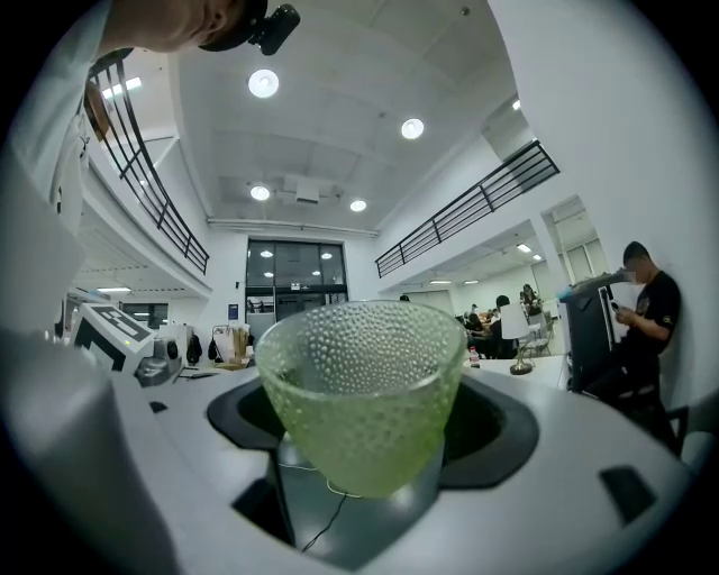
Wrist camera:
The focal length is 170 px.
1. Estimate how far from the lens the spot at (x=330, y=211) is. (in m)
around 5.93 metres
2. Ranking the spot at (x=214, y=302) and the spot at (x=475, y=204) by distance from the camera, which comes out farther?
the spot at (x=214, y=302)
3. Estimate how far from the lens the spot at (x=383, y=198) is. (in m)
around 5.77 metres
